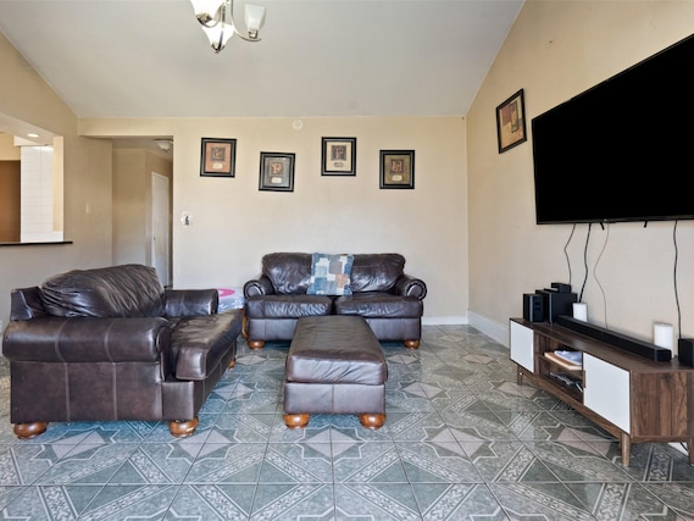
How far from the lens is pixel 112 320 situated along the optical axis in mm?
1689

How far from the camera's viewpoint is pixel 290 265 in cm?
404

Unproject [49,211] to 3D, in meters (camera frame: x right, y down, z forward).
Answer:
(-3.77, -0.62, 4.09)

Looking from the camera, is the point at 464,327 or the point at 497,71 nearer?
the point at 497,71

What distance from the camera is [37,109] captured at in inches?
138

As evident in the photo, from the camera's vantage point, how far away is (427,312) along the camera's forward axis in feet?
14.6

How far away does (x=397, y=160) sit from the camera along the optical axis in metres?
4.43

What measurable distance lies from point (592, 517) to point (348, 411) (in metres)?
1.10

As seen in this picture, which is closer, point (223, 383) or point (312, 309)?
point (223, 383)

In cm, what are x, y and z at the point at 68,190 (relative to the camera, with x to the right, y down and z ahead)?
(-345, -86, 401)

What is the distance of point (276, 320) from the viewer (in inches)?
132

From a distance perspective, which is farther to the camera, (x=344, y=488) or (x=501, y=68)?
(x=501, y=68)

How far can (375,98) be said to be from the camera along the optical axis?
13.4ft

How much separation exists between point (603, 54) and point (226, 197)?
3957 mm

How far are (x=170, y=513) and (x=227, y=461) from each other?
34cm

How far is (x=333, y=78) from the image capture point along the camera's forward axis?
3780 mm

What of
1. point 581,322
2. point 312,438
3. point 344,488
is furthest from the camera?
point 581,322

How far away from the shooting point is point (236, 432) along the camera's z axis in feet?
5.95

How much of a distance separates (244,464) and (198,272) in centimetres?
332

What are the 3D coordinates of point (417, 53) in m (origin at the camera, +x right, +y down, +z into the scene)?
(0.73, -2.15, 3.46)

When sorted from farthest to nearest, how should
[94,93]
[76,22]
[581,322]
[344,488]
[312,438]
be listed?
[94,93], [76,22], [581,322], [312,438], [344,488]

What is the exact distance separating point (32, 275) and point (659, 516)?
5019mm

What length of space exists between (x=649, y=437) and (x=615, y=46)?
2215 mm
